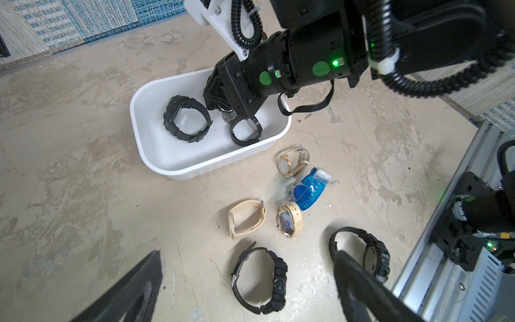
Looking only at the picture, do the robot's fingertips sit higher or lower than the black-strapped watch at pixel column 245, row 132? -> lower
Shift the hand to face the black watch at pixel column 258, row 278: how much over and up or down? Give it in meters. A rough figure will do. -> right by 0.01 and down by 0.18
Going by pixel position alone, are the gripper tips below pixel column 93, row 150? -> yes
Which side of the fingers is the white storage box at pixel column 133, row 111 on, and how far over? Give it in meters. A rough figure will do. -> left by 0.17
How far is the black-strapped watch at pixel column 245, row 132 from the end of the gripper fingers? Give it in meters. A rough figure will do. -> 0.27
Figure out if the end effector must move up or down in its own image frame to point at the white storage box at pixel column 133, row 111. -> up
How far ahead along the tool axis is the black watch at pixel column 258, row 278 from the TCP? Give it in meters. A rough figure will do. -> 0.10
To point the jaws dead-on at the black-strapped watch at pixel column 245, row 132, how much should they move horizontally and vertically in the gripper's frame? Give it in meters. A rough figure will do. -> left by 0.01 and down by 0.03
